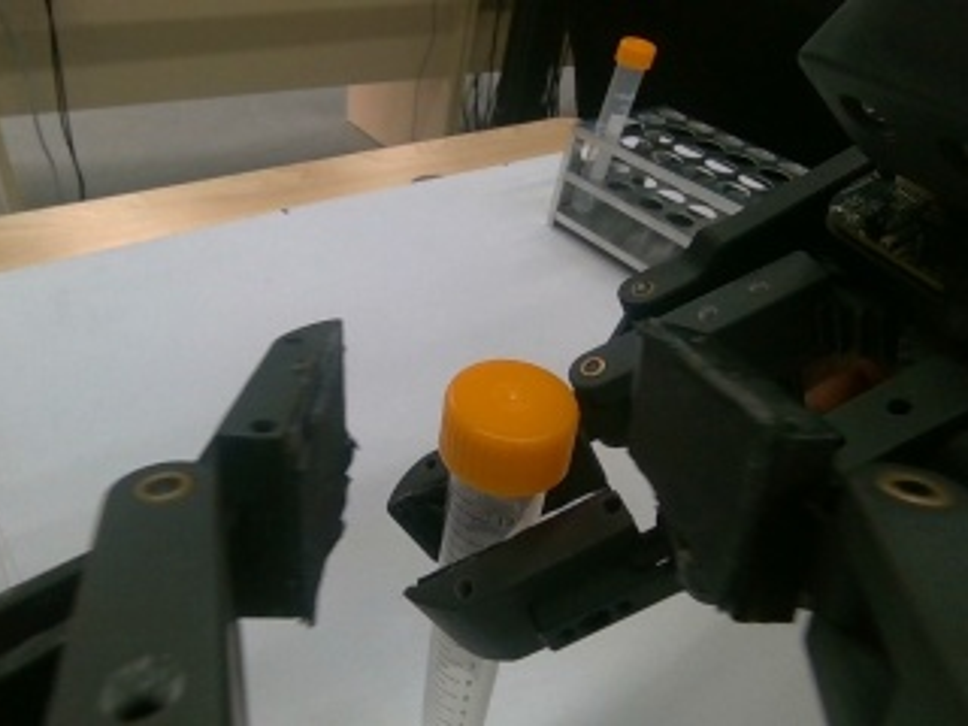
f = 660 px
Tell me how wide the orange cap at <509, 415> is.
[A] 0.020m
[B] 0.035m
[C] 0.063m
[A] 0.020m

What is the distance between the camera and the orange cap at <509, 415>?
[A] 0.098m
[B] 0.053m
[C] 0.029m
[A] 0.098m

